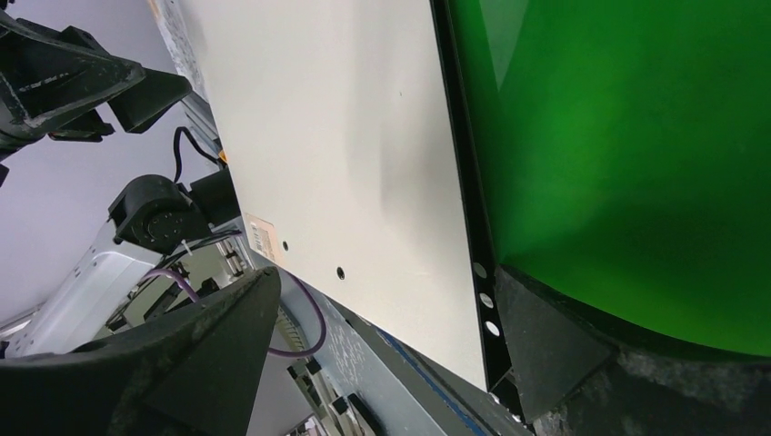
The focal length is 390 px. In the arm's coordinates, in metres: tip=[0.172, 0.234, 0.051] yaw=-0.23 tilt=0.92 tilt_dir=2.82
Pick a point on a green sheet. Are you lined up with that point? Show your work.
Green sheet: pixel (619, 86)
Where the gripper would land if it went straight down: (434, 241)
Offset right in the image ~ 0.035 m
Offset up in the image ~ 0.073 m
Image right, in the arm's axes = (cos(yaw), sin(yaw)) = (cos(-0.23), sin(-0.23)) = (0.974, -0.228)
Image up, in the arm's axes = (-sin(yaw), cos(yaw)) = (0.228, 0.974)
Move = offset right * image right + offset up * image up = 0.035 * (0.974, -0.228) + 0.073 * (0.228, 0.974) = (0.051, 0.063) m
New position = tip + move = (0.172, 0.234) + (0.051, 0.063) = (0.223, 0.297) m
Distance to move = sqrt(0.051**2 + 0.063**2) = 0.081 m
Lined up (within 0.02 m)? 0.081 >= 0.02, so no
